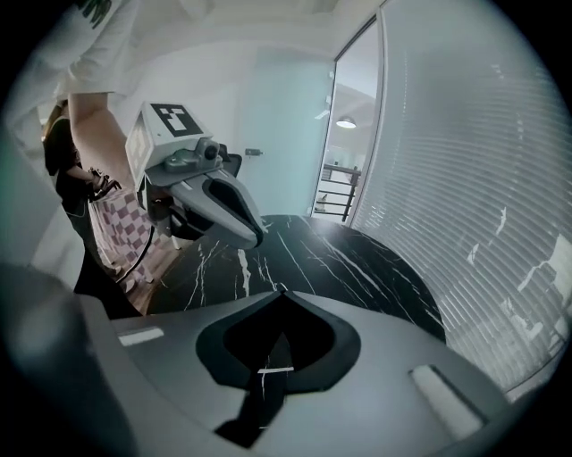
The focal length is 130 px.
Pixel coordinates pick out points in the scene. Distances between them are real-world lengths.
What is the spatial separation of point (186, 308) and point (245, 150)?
165.1 cm

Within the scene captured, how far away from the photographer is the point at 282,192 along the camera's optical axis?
1.790 meters

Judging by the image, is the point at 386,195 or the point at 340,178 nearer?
the point at 386,195

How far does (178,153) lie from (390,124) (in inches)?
36.70

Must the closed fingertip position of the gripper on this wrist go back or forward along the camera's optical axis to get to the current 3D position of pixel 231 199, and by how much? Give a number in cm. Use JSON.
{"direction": "forward", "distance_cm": 5.6}

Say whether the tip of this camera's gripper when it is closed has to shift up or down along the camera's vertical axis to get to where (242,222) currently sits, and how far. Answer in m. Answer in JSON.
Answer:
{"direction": "up", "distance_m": 0.056}

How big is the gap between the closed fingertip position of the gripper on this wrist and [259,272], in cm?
25.2

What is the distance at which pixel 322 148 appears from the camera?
1.550 metres

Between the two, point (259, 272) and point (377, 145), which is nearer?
point (259, 272)

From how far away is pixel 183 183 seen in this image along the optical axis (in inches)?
4.45

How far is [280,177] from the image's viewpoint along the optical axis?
65.91 inches

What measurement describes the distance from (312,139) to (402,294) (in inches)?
68.25

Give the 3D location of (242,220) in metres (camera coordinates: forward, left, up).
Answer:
(0.138, 0.045, 0.005)

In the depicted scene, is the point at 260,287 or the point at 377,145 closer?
the point at 260,287

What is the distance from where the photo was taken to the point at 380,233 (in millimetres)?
639

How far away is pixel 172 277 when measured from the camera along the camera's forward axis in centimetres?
27.3

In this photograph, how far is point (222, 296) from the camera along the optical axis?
0.262 m

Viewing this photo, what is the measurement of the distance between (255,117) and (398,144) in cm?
144.7

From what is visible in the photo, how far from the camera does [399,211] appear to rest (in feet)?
1.701

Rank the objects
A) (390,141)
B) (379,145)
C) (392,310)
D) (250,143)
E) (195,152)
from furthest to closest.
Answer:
1. (250,143)
2. (379,145)
3. (390,141)
4. (392,310)
5. (195,152)

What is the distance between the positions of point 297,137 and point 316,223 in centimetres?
132.5

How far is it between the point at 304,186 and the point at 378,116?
4.154 ft

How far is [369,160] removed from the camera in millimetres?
710

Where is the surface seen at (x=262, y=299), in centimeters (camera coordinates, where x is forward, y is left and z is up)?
(9.5, 1.7, -5.7)

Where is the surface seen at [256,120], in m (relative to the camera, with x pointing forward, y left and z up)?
(1.284, 0.321, 1.208)

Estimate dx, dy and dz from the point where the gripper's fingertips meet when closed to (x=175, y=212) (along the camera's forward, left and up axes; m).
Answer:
(0.023, 0.119, 0.068)

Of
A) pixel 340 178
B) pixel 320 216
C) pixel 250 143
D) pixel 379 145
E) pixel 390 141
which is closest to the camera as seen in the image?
pixel 390 141
